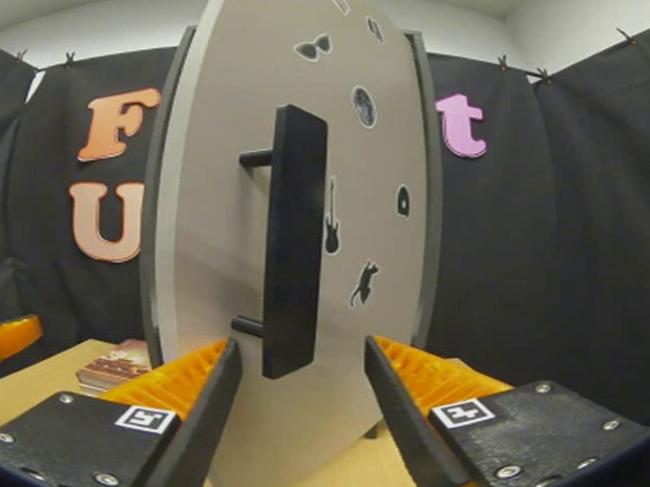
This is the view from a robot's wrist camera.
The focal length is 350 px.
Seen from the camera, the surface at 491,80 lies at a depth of 106 centimeters.
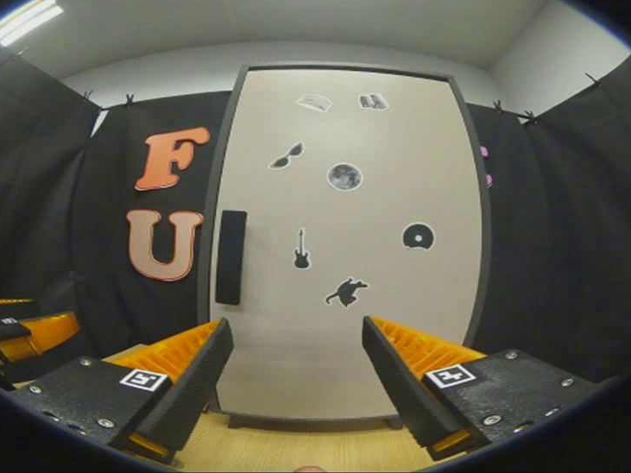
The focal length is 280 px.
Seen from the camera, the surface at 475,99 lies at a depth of 182 centimeters.
